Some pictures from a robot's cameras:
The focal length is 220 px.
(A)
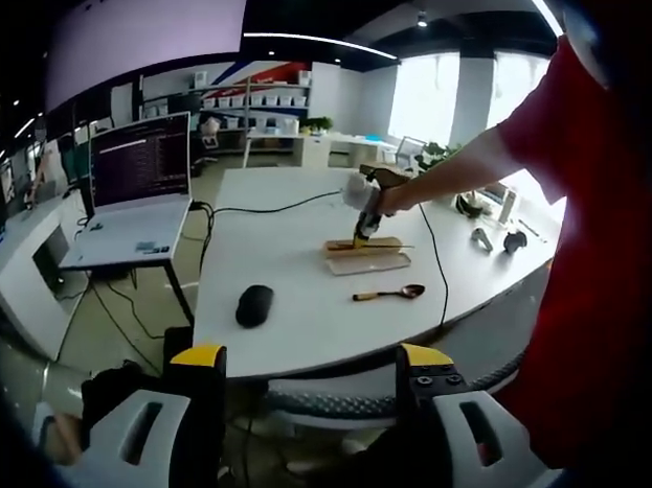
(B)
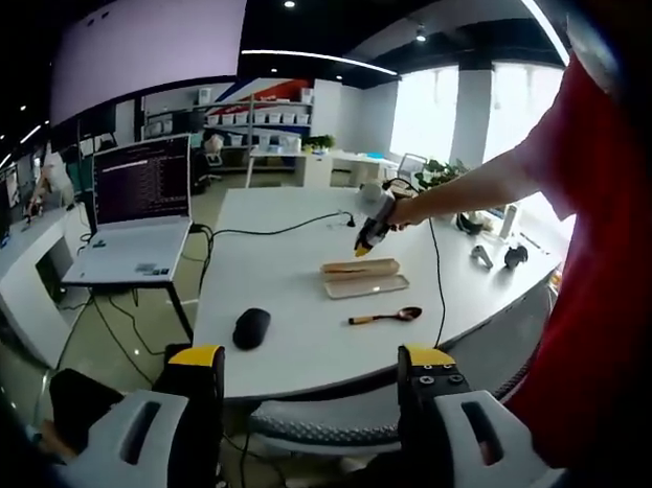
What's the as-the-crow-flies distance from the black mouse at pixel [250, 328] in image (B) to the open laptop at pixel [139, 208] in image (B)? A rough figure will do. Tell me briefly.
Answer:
~48 centimetres
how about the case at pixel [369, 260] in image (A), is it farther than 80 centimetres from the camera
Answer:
no
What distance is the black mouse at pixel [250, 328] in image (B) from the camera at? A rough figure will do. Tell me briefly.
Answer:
38 centimetres from the camera.
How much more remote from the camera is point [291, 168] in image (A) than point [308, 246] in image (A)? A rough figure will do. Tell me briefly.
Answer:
67 centimetres farther.
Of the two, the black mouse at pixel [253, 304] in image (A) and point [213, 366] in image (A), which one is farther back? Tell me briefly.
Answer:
The black mouse at pixel [253, 304] in image (A) is the more distant one.
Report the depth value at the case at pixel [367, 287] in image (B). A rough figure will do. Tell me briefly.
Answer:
The camera is 57 centimetres from the case at pixel [367, 287] in image (B).
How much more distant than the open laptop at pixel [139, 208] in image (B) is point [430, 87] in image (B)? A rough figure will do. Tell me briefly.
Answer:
Approximately 237 centimetres.
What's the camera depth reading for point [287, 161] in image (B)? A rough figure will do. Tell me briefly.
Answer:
I'd say 479 centimetres.
